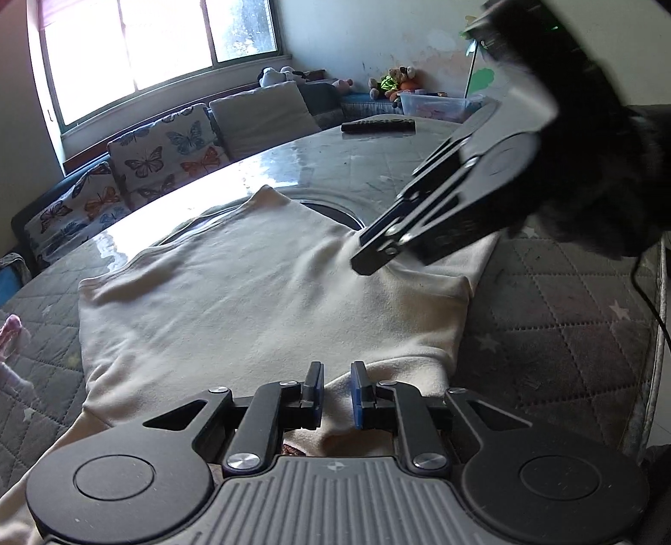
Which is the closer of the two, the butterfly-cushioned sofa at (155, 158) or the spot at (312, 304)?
the spot at (312, 304)

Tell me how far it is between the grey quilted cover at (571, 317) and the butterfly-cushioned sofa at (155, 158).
Roughly 172.1 cm.

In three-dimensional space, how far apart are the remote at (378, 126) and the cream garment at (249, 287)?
I get 48.8 cm.

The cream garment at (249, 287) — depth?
It's about 25.3 cm away.

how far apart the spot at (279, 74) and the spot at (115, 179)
The distance is about 119.9 cm.

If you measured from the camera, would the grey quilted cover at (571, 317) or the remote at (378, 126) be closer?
I'd say the grey quilted cover.

